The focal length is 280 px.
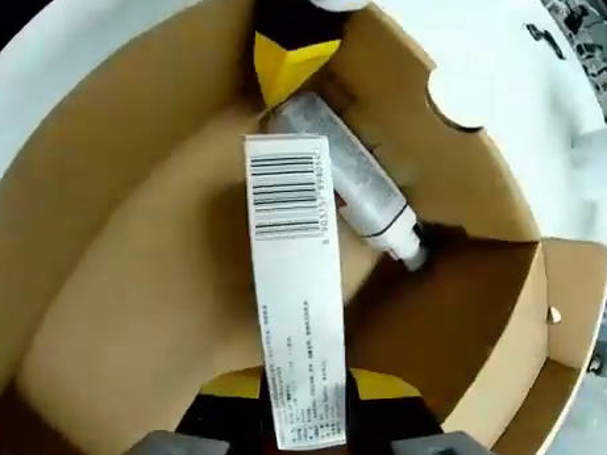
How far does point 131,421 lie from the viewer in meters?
0.114

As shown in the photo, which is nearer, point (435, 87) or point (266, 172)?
point (266, 172)

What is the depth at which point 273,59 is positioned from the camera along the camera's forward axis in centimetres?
9.0

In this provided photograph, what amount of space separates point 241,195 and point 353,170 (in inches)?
2.38

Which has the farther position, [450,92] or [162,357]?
[450,92]

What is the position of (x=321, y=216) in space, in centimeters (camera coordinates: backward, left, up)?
(-9.0, -0.6, 0.4)

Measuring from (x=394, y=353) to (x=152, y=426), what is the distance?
0.150 m

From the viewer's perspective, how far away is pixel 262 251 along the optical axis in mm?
85

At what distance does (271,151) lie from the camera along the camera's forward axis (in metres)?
0.088

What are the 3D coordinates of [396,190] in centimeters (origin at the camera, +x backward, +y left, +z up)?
(-14.4, -5.1, 2.1)

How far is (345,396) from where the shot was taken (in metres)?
0.089

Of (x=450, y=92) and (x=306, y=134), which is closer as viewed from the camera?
(x=306, y=134)

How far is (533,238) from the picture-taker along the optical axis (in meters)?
0.098

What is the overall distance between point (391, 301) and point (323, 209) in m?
0.094

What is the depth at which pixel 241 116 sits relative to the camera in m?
0.150

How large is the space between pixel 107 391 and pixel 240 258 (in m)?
0.119

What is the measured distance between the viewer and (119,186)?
109mm

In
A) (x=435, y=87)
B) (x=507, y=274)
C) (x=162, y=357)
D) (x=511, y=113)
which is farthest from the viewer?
(x=511, y=113)

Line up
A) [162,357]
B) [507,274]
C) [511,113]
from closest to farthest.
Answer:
1. [507,274]
2. [162,357]
3. [511,113]

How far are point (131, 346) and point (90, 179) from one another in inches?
3.72

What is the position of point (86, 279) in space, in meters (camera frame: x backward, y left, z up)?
(-0.117, 0.120, -0.027)

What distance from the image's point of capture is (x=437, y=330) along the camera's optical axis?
11.3 centimetres

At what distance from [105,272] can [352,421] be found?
0.139 meters
